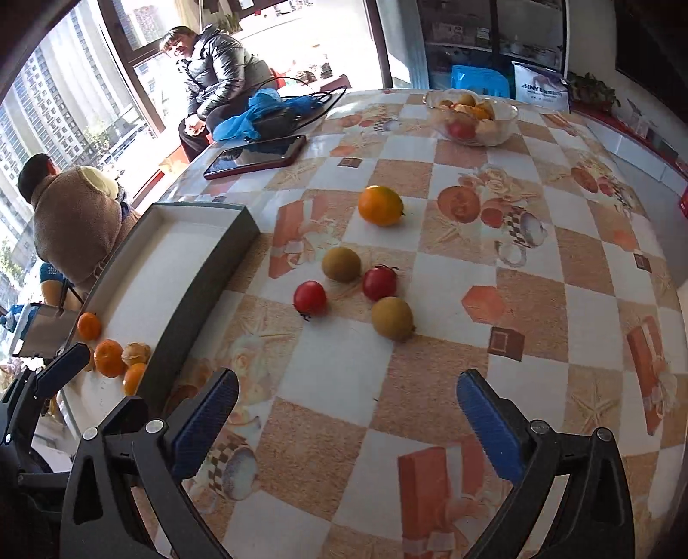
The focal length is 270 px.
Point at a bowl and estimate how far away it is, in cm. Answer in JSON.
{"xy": [499, 128], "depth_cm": 22.2}
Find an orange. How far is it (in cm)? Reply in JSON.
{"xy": [381, 205], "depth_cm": 19.7}
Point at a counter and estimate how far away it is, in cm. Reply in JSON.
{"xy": [537, 301], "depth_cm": 15.6}
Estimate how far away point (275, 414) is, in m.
0.155
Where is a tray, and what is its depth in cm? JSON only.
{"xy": [201, 275], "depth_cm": 18.9}
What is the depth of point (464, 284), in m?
0.176
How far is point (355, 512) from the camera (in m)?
0.115
